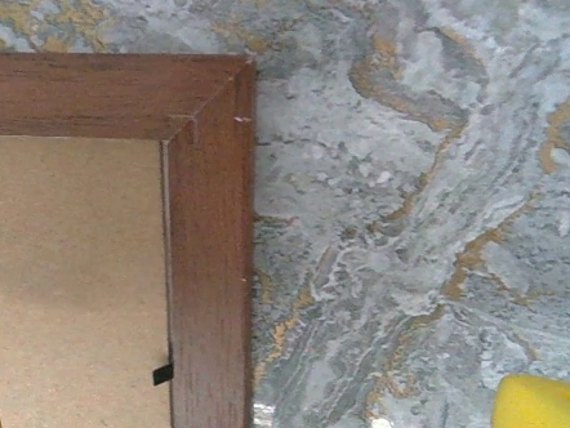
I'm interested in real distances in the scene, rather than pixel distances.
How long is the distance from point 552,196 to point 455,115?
2.6 centimetres

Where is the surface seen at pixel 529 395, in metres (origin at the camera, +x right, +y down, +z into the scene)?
(0.041, 0.030, 0.087)

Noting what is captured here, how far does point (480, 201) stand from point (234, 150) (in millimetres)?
53

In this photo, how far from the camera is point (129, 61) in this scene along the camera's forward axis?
0.279ft

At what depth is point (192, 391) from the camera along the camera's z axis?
0.342 ft

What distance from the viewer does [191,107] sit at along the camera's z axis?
0.087m

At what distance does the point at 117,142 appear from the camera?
0.096 metres

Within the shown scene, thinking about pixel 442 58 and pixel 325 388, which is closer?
pixel 442 58

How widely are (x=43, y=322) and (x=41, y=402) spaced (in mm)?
22

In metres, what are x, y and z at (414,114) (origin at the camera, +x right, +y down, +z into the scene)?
(0.025, -0.020, 0.102)

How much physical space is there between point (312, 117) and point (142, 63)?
35 millimetres

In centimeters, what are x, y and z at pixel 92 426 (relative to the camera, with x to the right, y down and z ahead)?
(-4.6, 5.1, 11.6)

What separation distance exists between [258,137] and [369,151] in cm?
2.3

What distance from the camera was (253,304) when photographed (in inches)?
4.53

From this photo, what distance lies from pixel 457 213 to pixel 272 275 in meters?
0.041

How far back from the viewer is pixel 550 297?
0.113m

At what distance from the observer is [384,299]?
0.373ft

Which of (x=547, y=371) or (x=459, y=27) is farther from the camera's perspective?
(x=547, y=371)

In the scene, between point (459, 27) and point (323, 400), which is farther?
point (323, 400)

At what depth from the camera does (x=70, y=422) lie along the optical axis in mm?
115

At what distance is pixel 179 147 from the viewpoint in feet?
0.293
